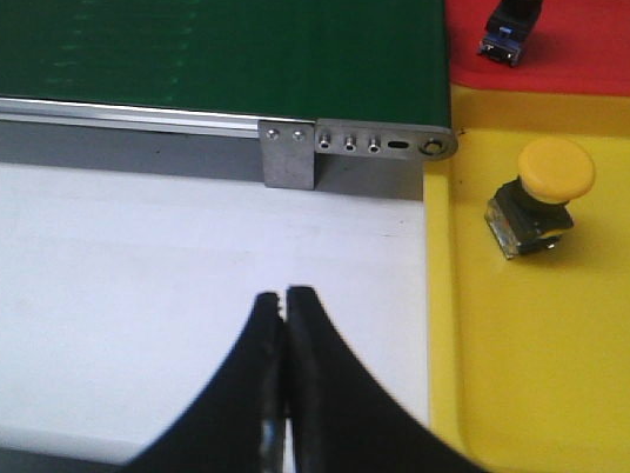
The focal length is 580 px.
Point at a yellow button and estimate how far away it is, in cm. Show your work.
Location: (556, 167)
Edge pixels: (522, 180), (590, 157)
Apparent size = sqrt((590 - 522)^2 + (180 - 157)^2) = 72 px
Actual size ≈ 3.7 cm
Distance from the camera = focal length * actual size / apparent size = 580 * 3.7 / 72 = 29.8 cm
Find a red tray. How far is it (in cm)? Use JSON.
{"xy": [595, 38], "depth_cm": 45.3}
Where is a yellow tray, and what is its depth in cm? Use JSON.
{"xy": [545, 338], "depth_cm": 32.4}
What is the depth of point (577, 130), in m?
0.398
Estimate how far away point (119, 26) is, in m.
0.382
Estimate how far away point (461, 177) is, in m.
0.386
